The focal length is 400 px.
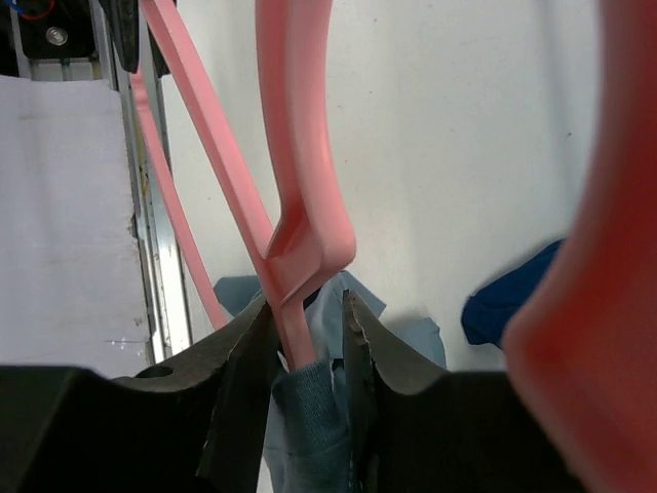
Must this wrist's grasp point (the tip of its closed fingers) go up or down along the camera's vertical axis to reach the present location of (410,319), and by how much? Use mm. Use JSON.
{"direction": "down", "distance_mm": 66}

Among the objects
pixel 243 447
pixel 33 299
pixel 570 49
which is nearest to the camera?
pixel 243 447

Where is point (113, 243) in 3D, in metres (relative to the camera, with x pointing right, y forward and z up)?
(-0.231, 0.428, 0.009)

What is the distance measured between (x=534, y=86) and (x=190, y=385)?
629mm

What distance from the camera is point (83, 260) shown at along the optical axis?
42.1 cm

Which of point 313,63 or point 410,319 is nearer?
point 313,63

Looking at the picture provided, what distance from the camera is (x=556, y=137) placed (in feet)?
1.818

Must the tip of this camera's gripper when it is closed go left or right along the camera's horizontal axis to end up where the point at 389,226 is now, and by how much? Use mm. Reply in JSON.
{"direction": "right", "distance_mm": 81}

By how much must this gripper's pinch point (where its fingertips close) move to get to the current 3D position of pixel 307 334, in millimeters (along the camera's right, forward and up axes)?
(0, -22, -9)

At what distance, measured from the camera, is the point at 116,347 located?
0.423m

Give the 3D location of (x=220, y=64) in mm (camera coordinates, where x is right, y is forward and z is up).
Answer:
(-126, 464, 219)

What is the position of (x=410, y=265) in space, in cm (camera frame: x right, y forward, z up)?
(10.1, 49.9, -1.6)

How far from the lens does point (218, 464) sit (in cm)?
6.9

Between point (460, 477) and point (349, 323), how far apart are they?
0.078 meters

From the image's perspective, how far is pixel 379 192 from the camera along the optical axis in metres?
0.496

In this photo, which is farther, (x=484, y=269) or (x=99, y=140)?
(x=484, y=269)

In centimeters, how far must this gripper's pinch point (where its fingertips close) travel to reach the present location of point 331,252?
5.6

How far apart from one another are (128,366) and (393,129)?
0.410 meters

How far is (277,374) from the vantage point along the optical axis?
12.4 cm

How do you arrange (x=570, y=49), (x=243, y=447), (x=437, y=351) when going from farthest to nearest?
(x=570, y=49) > (x=437, y=351) > (x=243, y=447)

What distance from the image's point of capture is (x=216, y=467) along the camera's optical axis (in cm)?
6.9

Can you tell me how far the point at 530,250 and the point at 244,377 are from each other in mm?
537

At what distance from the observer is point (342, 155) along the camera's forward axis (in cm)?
48.9

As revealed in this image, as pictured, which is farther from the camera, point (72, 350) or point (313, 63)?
point (72, 350)

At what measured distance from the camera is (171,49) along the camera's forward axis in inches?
5.25

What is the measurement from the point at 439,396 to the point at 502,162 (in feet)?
1.848

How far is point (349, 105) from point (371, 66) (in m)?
0.060
